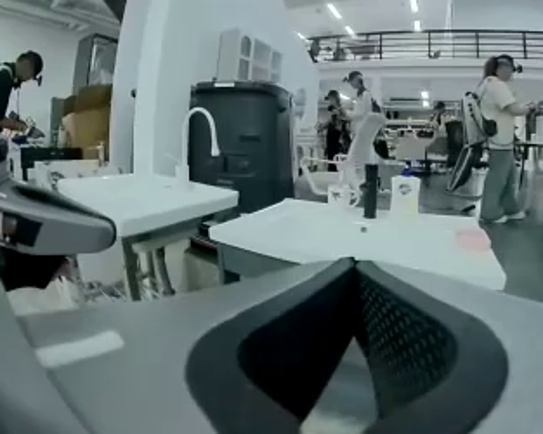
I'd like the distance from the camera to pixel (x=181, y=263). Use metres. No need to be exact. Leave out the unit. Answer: 1.7
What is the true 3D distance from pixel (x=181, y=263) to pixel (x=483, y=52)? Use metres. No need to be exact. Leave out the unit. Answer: 6.7
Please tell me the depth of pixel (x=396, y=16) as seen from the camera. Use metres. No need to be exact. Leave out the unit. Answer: 4.7
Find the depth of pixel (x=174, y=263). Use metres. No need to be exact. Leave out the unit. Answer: 1.7
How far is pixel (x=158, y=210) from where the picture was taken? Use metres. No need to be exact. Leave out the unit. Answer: 0.8
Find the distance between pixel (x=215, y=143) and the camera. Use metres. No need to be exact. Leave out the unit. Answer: 1.0
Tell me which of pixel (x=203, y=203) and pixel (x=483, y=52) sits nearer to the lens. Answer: pixel (x=203, y=203)
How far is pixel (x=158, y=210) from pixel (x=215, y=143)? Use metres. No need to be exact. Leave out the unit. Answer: 0.3
